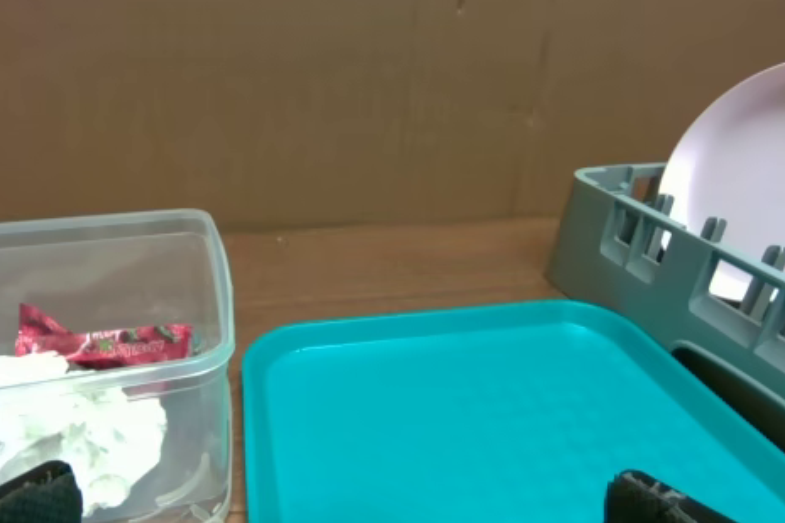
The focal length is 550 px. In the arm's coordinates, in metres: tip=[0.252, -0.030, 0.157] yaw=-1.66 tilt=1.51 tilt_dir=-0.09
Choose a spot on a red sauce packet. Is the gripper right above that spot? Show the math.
Red sauce packet: pixel (100, 349)
Where the gripper would land: below the image
Error right in the image ≈ -0.148 m
Error up in the image ≈ 0.215 m
Image right, in the arm's axes = (cos(yaw), sin(yaw)) = (cos(-1.66), sin(-1.66)) = (-0.089, -0.996)
Image up, in the arm's axes = (-sin(yaw), cos(yaw)) = (0.996, -0.089)
Move = error right × image right + error up × image up = -0.148 × (-0.089, -0.996) + 0.215 × (0.996, -0.089) = (0.227, 0.128) m
New position = tip + move = (0.252, -0.030) + (0.227, 0.128) = (0.479, 0.098) m
Distance to move = √(0.227² + 0.128²) = 0.261 m
Lined up (within 0.02 m)? 0.261 ≥ 0.02, so no
